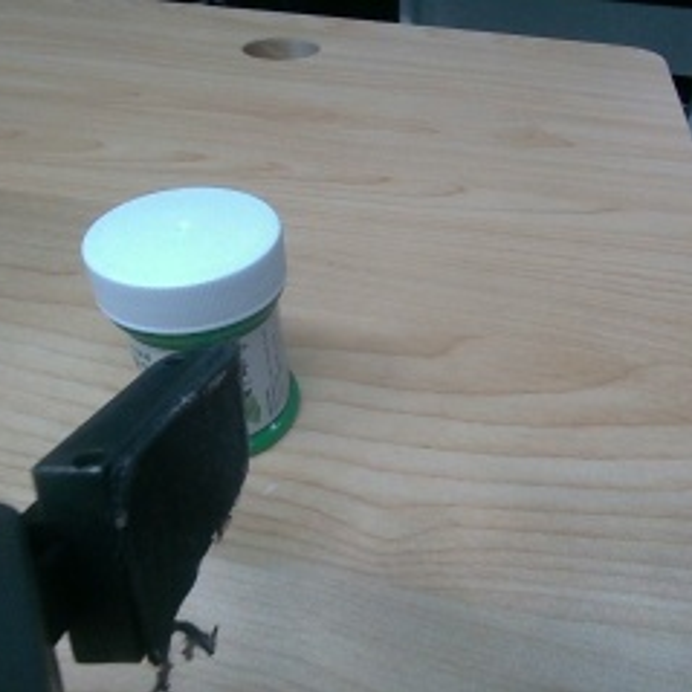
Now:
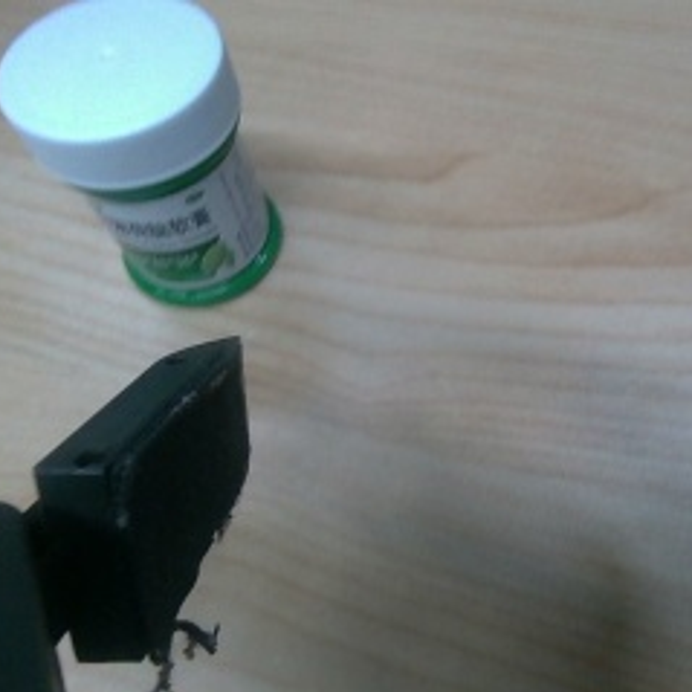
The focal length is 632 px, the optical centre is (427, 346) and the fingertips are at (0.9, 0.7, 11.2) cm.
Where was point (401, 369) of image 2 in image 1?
[419, 519]
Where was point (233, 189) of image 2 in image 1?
[270, 347]
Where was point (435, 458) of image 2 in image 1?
[459, 605]
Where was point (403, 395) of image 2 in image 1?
[424, 543]
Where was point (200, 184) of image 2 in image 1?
[244, 338]
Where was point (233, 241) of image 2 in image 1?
[261, 397]
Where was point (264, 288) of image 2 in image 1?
[283, 446]
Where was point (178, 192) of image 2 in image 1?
[224, 342]
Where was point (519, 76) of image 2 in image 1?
[503, 278]
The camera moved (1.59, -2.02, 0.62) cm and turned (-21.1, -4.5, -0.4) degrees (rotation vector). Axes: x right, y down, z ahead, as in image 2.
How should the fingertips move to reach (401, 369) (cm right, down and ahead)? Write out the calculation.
Match in image 1: (419, 519)
Lens distortion: small
Without the rotation = (419, 519) rotated by (21.1, 4.5, 0.4) degrees = (468, 282)
Shift in y = 282 - 369 = -87 px
Pixels from centre = 282 - 346 = -64 px
Depth = (focal length * move down - pixels from centre * move ahead) / shift = (632 * (-2.02) - (-64) * 0.62) / (-87) = (-1276.64 - (-39.68)) / (-87) = -1236.96 / (-87) = 14.2 cm
Right of the camera = (x - centre x) * depth / focal length = (401 - 427) * 14.2 / 632 = -0.6 cm
Down from the camera = (y - centre y) * depth / focal length = (369 - 346) * 14.2 / 632 = 0.5 cm
Offset = (right, down, depth) - fingertips = (-0.6, 0.5, 14.2) - (0.9, 0.7, 11.2) = (-1.5, -0.2, 3.0) cm
Between the fingers? no
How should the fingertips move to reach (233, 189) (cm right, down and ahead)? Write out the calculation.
Match in image 1: (270, 347)
Lens distortion: small
Without the rotation = (270, 347) rotated by (21.1, 4.5, 0.4) degrees = (314, 104)
Shift in y = 104 - 189 = -85 px
Pixels from centre = 104 - 346 = -242 px
Depth = (focal length * move down - pixels from centre * move ahead) / shift = (632 * (-2.02) - (-242) * 0.62) / (-85) = (-1276.64 - (-150.04)) / (-85) = -1126.6 / (-85) = 13.3 cm
Right of the camera = (x - centre x) * depth / focal length = (233 - 427) * 13.3 / 632 = -4.1 cm
Down from the camera = (y - centre y) * depth / focal length = (189 - 346) * 13.3 / 632 = -3.3 cm
Offset = (right, down, depth) - fingertips = (-4.1, -3.3, 13.3) - (0.9, 0.7, 11.2) = (-5.0, -4.0, 2.1) cm
Between the fingers? no
